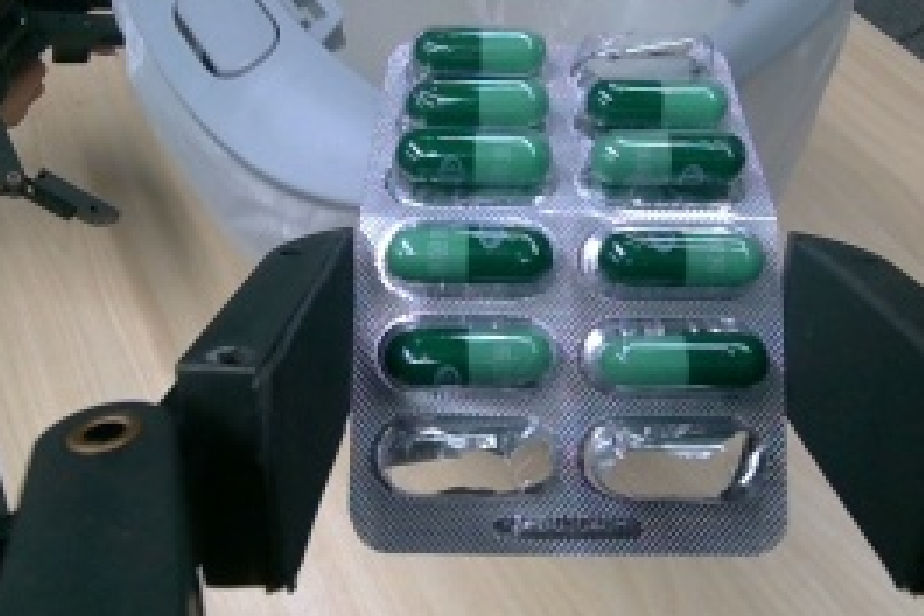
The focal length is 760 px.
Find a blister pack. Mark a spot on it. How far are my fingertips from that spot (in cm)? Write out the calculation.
Where the fingertips would meet: at (552, 271), depth ≈ 11.2 cm
Blister pack: at (568, 421), depth ≈ 8.3 cm
Forward = object depth − fingertip depth = 8.3 − 11.2 = -2.9 cm
Right of the fingertips ≈ -0.1 cm
Down from the fingertips ≈ 1.5 cm
Total distance = √(forward² + right² + down²) = √((-2.9)² + (-0.1)² + 1.5²) = 3.3 cm
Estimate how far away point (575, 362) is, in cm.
8.4
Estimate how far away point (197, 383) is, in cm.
6.4
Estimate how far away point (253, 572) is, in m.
0.069
